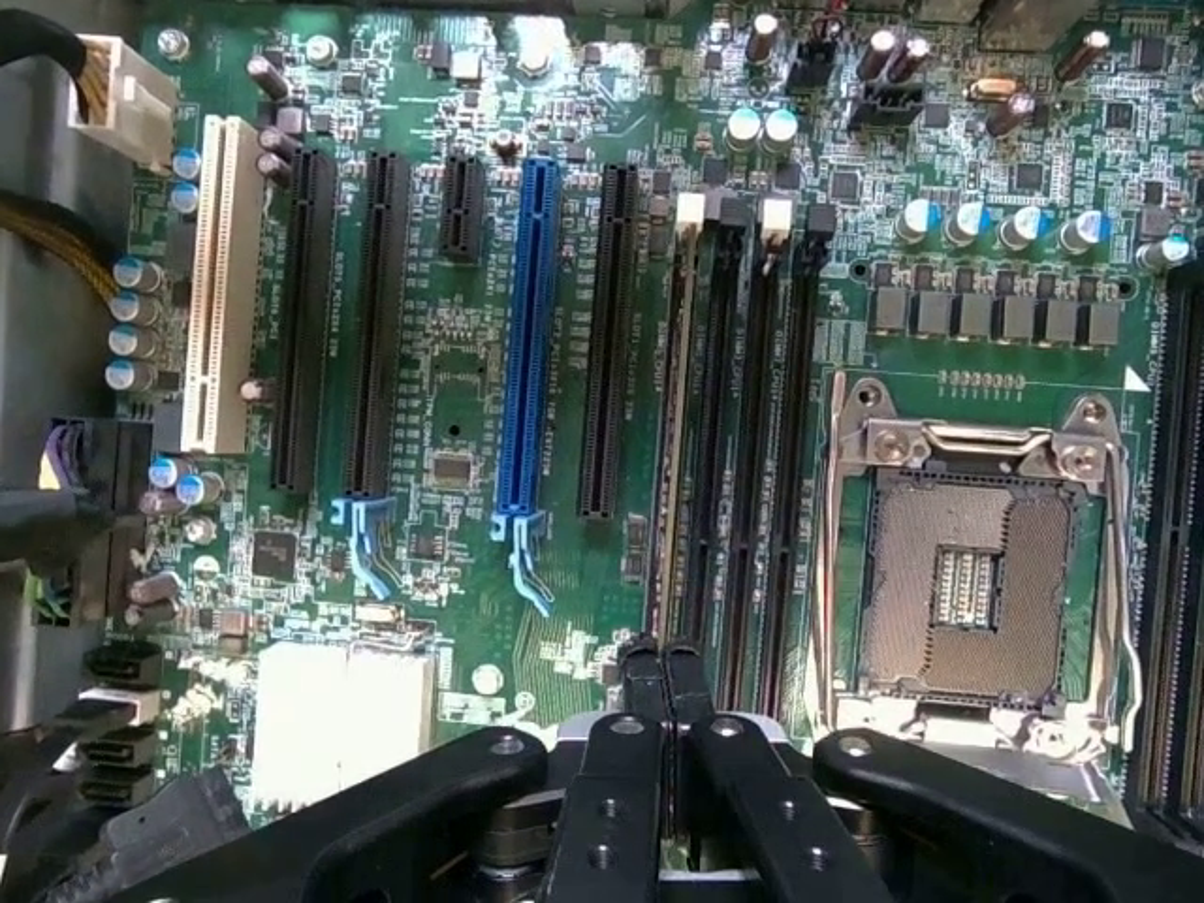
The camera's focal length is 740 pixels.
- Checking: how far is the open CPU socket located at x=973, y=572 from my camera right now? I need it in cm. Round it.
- approximately 19 cm
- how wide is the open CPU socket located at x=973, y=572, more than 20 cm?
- no
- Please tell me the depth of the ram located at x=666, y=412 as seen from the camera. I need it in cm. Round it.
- approximately 19 cm
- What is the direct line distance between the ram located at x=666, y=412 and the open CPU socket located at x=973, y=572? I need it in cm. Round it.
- approximately 9 cm
